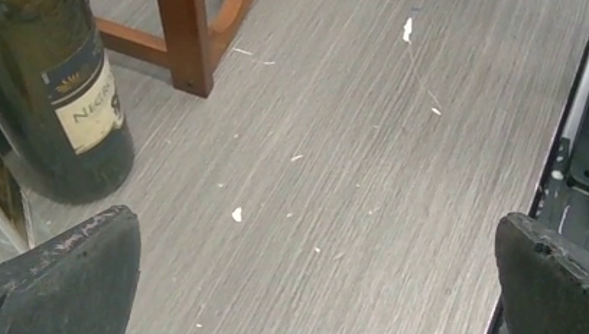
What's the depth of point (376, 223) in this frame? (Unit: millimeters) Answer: Estimated at 456 millimeters.
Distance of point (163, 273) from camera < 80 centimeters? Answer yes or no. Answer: Yes.
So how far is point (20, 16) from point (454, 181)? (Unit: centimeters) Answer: roughly 31.9 centimeters
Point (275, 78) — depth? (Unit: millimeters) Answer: About 519 millimeters.
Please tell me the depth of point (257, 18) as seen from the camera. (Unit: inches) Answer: 21.8 inches.
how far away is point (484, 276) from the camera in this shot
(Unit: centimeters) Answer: About 43.9 centimeters from the camera.
